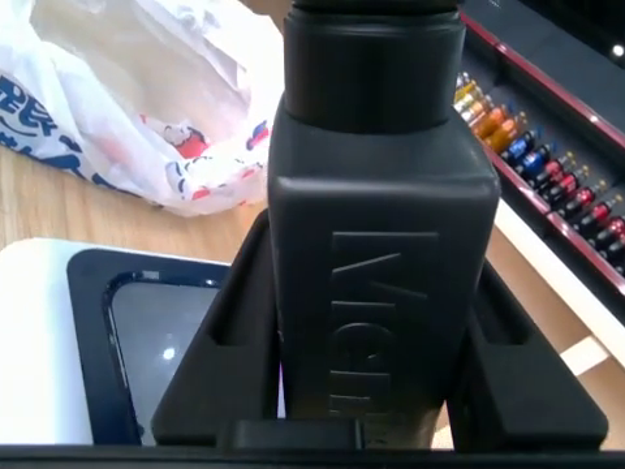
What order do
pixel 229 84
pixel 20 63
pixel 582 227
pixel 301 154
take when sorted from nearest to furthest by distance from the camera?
pixel 301 154
pixel 20 63
pixel 229 84
pixel 582 227

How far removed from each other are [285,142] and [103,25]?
1.159 ft

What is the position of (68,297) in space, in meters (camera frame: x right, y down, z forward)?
(-0.070, 0.018, 0.123)

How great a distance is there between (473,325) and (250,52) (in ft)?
1.144

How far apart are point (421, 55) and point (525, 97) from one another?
2.360m

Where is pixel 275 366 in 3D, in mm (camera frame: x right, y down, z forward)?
(-7, 26, 83)

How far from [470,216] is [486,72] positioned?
2.505 metres

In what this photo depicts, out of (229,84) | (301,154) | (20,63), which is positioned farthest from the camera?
(229,84)

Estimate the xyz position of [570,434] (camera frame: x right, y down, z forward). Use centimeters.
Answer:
(4.1, 3.1, 6.5)

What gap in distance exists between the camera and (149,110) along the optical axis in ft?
1.194

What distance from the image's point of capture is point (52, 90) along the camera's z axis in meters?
0.208

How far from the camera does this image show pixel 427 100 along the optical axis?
0.069m

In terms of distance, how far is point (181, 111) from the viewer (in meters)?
0.377

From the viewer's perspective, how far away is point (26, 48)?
7.81 inches

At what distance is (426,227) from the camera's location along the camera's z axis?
66 millimetres

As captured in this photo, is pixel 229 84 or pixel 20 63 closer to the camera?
pixel 20 63

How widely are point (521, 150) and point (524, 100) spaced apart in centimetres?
31.6

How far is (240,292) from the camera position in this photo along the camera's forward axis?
0.313 feet

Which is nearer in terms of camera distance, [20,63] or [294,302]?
[294,302]

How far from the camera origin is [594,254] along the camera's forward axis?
171.2cm

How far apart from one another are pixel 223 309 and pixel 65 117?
0.181m

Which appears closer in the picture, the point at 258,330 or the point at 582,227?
the point at 258,330

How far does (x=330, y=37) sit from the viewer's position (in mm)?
63
